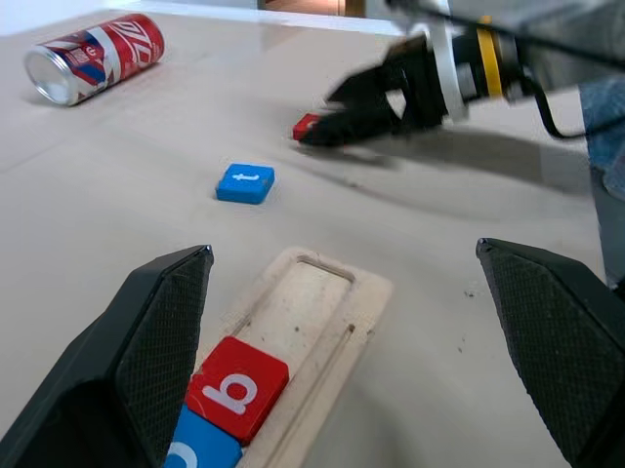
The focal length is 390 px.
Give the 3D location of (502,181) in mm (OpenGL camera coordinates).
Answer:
(127, 36, -259)

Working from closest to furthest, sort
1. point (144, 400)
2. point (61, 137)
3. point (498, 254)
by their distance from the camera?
point (144, 400) < point (498, 254) < point (61, 137)

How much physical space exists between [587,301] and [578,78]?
0.225 metres

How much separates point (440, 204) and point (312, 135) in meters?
0.110

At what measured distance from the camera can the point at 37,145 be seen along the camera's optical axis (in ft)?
1.022

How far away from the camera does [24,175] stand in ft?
0.909

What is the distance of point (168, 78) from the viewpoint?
1.381ft

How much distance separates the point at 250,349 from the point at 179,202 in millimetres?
130

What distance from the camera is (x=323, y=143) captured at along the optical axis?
0.293 metres

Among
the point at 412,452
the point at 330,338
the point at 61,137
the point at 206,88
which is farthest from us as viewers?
the point at 206,88

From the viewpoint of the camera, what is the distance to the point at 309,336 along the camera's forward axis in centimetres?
17.1

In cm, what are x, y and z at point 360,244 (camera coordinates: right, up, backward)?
(2.6, -0.5, -21.5)

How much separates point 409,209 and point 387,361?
4.27 inches

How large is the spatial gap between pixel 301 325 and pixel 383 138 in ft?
0.611

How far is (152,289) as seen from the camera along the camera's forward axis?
0.071 metres

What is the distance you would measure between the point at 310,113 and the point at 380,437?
0.273 metres

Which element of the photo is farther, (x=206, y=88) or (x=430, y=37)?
(x=206, y=88)

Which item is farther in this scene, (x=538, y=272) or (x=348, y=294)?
(x=348, y=294)

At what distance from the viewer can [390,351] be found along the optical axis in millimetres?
164

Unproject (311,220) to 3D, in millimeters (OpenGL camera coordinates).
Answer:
(-2, 9, -232)

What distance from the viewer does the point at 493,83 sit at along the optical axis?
9.40 inches

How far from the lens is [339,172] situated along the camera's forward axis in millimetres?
272

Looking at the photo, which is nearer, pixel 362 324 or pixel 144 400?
pixel 144 400
